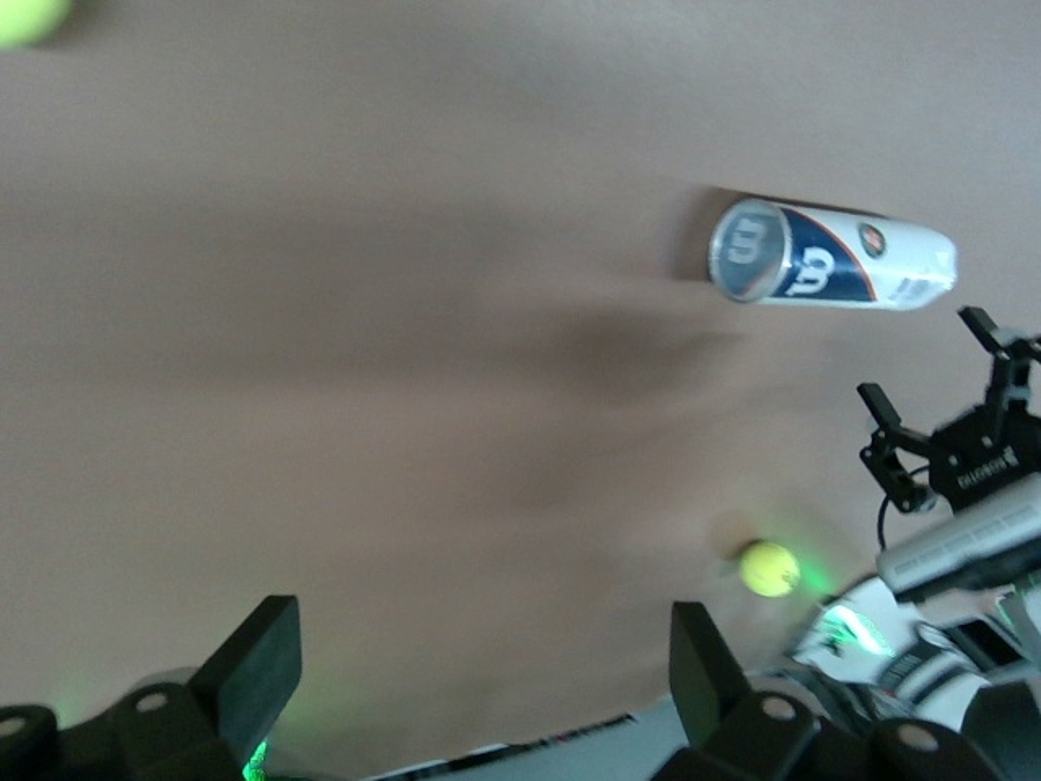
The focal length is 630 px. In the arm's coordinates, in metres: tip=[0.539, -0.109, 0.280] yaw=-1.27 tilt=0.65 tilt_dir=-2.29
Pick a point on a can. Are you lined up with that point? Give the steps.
Can: pixel (830, 262)
Spot straight below the gripper: (329, 240)
Error right in the image: about 0.340 m
Error up in the image: about -0.048 m
Image right, in the arm's axes = (cos(yaw), sin(yaw)) = (cos(-1.27), sin(-1.27)) = (0.296, -0.955)
Image up, in the arm's axes = (-sin(yaw), cos(yaw)) = (0.955, 0.296)
Move = error right * image right + error up * image up = 0.340 * (0.296, -0.955) + (-0.048) * (0.955, 0.296) = (0.055, -0.339) m
Goal = tip + move = (0.539, -0.109) + (0.055, -0.339) = (0.594, -0.448) m
Distance to move = sqrt(0.055^2 + (-0.339)^2) = 0.343 m
Lined up (within 0.02 m)? 0.343 >= 0.02, so no
